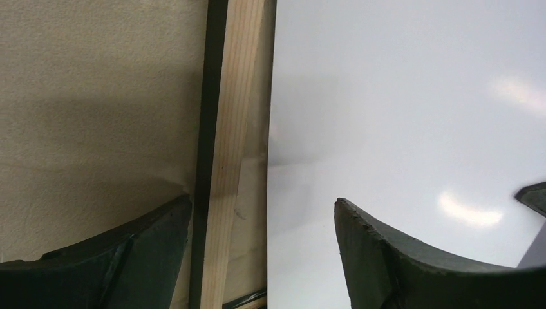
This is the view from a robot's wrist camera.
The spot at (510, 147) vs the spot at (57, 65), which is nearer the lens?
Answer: spot at (57, 65)
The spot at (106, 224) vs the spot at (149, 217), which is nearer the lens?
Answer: spot at (149, 217)
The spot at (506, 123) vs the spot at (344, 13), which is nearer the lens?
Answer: spot at (344, 13)
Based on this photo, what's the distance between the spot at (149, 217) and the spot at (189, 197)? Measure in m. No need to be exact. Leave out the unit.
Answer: 0.04
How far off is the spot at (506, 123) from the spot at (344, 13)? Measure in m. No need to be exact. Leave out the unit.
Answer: 0.18
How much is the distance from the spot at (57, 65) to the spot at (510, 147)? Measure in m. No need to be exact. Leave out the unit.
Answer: 0.32
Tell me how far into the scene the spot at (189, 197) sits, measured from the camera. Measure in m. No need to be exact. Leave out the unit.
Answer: 0.15
